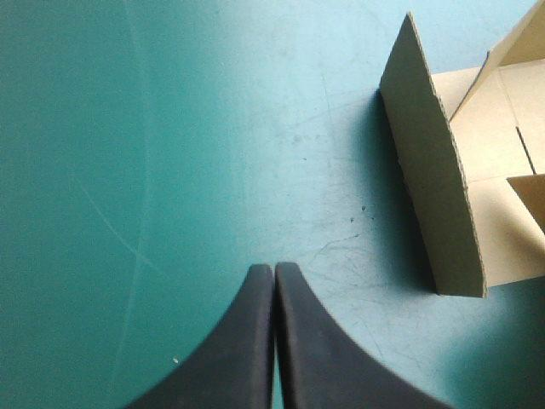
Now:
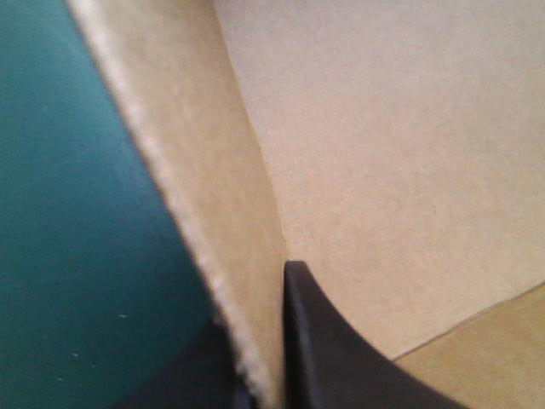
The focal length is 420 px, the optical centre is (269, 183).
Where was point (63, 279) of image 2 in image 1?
[368, 162]
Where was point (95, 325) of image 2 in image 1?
[383, 194]
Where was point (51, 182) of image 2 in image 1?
[371, 105]
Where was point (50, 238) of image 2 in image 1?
[365, 136]
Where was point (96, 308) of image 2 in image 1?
[385, 184]
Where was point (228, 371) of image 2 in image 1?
on the gripper
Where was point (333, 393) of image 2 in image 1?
on the gripper
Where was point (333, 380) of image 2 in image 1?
on the gripper
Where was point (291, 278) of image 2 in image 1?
on the gripper
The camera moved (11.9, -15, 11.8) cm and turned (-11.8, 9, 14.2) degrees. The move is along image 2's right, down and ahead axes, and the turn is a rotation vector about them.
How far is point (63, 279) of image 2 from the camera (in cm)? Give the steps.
Same point in image 1: (368, 162)
Lens distortion: small
Without the rotation = (368, 162) rotated by (11.8, -9, -14.2) degrees = (284, 59)
Shift in x = 284 - 63 = 221 px
Pixels from centre = 284 - 269 = 15 px
Depth = (focal length · move right - pixels from centre · move ahead) / shift = (420 · 11.9 - 15 · 11.8) / 221 = (4998 - 177) / 221 = 4821 / 221 = 21.8 cm
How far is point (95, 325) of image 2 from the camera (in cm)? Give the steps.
Same point in image 1: (383, 194)
Lens distortion: small
Without the rotation = (383, 194) rotated by (11.8, -9, -14.2) degrees = (305, 88)
Shift in y = 88 - 325 = -237 px
Pixels from centre = 88 - 183 = -95 px
Depth = (focal length · move down - pixels from centre · move ahead) / shift = (420 · (-15) - (-95) · 11.8) / (-237) = (-6300 - (-1121)) / (-237) = -5179 / (-237) = 21.9 cm
